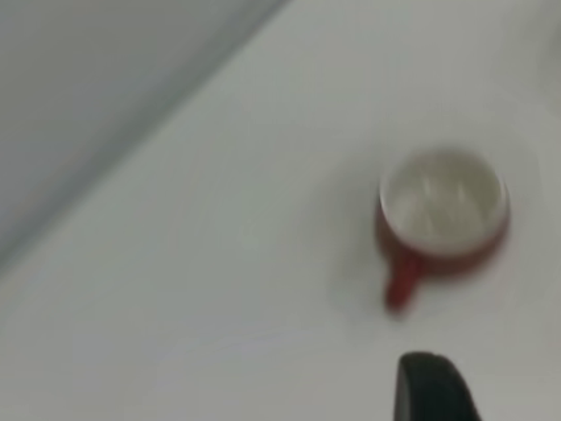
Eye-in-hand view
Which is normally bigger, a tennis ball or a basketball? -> A basketball
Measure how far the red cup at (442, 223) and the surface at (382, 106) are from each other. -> about 12.0 cm
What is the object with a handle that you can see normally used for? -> Holding drinks
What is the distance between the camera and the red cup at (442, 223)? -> about 61.0 cm
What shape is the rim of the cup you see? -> The rim of the cup is round.
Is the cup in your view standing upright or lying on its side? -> Upright
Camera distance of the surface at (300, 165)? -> about 66.6 cm
